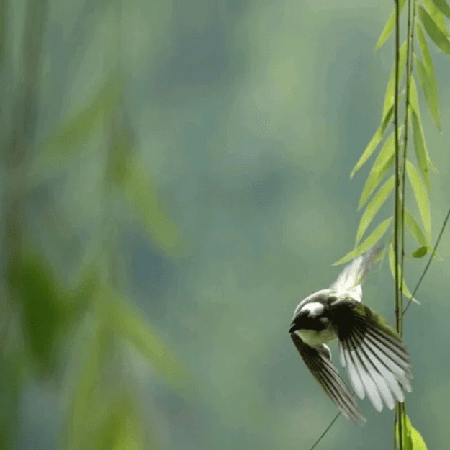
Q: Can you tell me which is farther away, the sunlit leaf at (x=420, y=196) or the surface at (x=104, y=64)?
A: The sunlit leaf at (x=420, y=196) is farther.
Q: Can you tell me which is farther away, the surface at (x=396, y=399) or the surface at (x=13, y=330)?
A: The surface at (x=396, y=399) is farther.
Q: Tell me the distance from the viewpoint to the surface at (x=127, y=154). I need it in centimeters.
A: Close to 57.9 centimeters.
